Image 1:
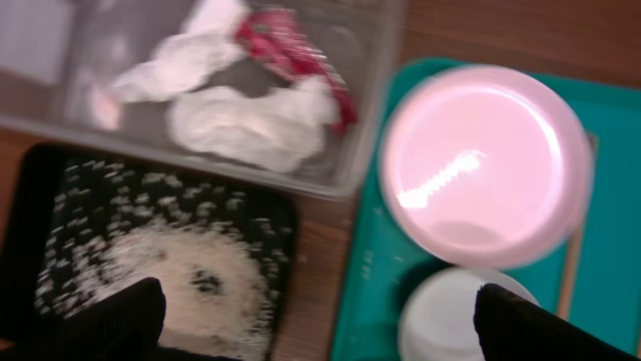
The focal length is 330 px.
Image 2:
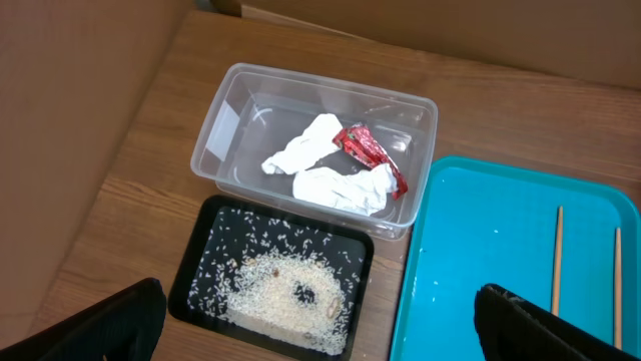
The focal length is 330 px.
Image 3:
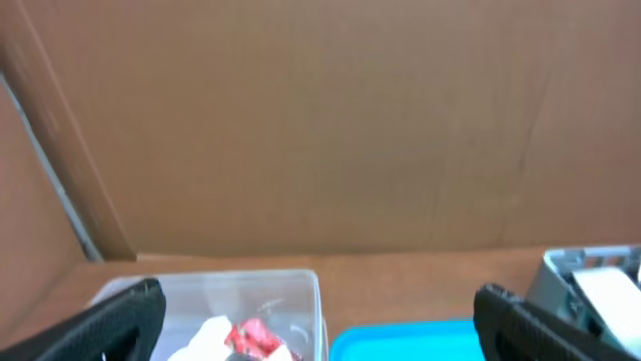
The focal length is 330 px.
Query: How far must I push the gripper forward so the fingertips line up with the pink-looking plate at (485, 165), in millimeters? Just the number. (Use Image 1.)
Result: 219
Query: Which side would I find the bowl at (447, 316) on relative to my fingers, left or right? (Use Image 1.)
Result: right
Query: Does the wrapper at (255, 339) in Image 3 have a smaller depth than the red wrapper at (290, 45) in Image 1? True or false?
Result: False
